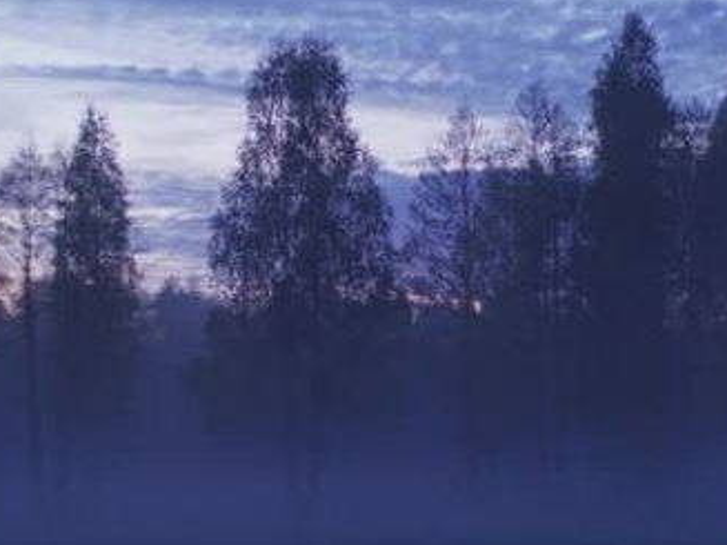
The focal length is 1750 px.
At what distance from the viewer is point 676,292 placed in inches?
2432

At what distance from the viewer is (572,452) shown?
61973 millimetres

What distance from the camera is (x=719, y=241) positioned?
6251cm

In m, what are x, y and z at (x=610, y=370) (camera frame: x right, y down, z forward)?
(8.58, 3.40, 60.64)

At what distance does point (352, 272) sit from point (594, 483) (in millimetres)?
11717

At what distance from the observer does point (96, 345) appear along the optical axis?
6011cm

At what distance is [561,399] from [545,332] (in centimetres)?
269

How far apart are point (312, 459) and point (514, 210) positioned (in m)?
12.3

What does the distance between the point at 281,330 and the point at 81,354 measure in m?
7.39

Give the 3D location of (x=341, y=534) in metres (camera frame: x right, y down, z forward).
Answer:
(-0.62, 7.35, 49.18)

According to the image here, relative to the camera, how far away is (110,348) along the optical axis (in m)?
60.6

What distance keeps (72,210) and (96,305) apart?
3321 mm

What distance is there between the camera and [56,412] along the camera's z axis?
60.8 meters

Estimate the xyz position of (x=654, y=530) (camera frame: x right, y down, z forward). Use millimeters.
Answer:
(9016, 7989, 53921)

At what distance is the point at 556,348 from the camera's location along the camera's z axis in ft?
203

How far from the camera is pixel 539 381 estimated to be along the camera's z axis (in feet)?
202

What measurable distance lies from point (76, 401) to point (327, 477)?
899 cm

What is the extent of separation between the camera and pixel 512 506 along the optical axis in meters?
58.6
